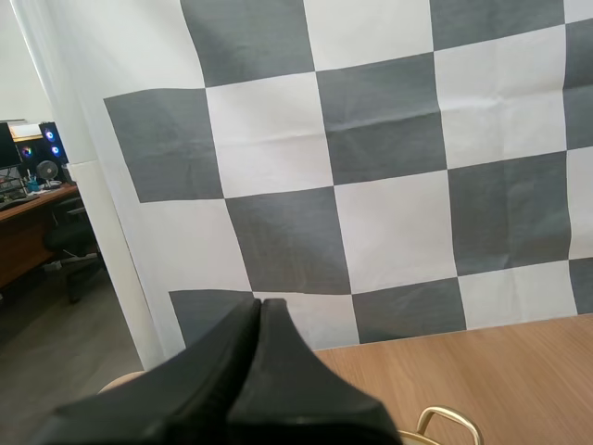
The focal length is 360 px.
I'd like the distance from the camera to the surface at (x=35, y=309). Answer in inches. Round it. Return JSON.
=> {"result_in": 98}
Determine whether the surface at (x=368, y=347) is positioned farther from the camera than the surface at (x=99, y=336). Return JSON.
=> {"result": false}
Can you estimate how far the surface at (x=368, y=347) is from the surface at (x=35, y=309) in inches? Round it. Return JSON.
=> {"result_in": 110}
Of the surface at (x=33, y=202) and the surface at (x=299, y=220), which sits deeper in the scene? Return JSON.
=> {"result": "surface at (x=33, y=202)"}
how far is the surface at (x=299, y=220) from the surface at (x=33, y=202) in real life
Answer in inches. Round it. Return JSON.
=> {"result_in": 101}
